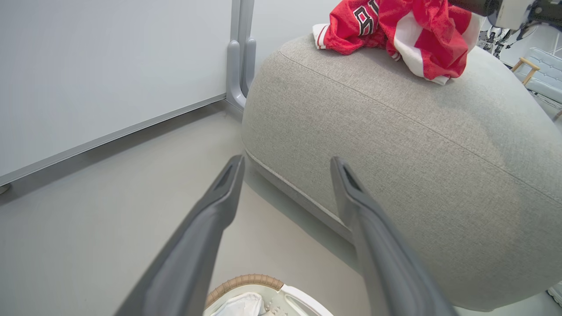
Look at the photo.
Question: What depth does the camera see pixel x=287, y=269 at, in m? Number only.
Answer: 0.417

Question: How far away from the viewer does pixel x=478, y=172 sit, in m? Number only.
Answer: 0.251

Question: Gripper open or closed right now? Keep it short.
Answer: open, fingers apart

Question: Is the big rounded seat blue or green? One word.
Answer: Grey

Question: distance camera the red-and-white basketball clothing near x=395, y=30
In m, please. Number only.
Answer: 0.298

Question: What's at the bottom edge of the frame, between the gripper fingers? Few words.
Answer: basket with white cloth inside

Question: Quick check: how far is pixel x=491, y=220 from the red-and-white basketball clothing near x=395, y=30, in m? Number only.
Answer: 0.278

